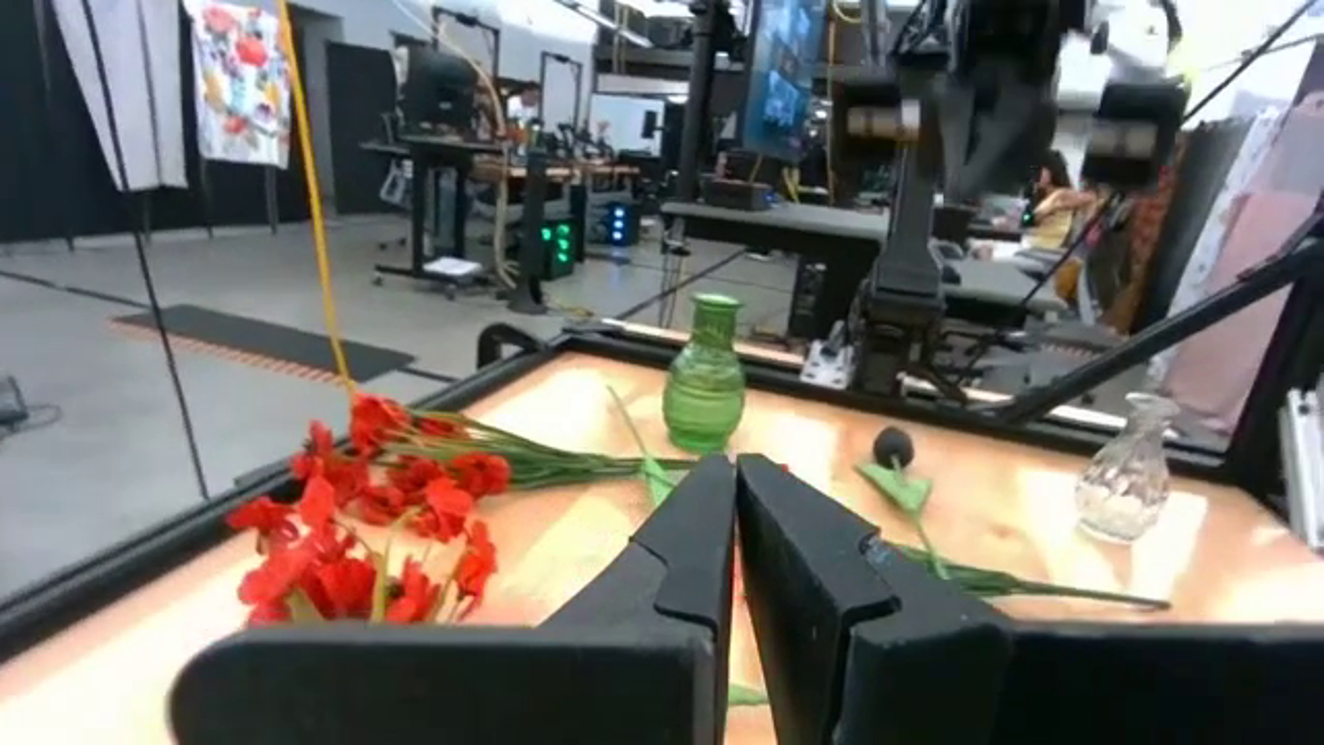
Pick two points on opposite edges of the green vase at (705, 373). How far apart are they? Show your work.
Physical size ≈ 6.5 cm
Opposite edges: (669, 373), (743, 373)
Size in pixels = 743 - 669 = 74 px
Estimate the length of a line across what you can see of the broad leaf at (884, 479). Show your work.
Physical size ≈ 6.1 cm
Opposite edges: (857, 466), (926, 500)
Size in pixels = √((926 - 857)² + (500 - 466)²) = 77 px
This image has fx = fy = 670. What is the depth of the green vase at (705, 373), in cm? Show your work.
Distance from the camera = focal length × physical size / size in pixels = 670 × 6.5 / 74 = 58.9 cm
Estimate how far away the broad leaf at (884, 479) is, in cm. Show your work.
Distance from the camera = focal length × physical size / size in pixels = 670 × 6.1 / 77 = 53.1 cm
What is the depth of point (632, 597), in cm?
6.3
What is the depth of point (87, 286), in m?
3.64
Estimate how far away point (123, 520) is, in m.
1.82
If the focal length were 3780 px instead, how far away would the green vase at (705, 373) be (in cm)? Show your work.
Distance from the camera = focal length × physical size / size in pixels = 3780 × 6.5 / 74 = 332.0 cm
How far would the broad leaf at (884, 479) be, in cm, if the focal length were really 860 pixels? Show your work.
Distance from the camera = focal length × physical size / size in pixels = 860 × 6.1 / 77 = 68.1 cm
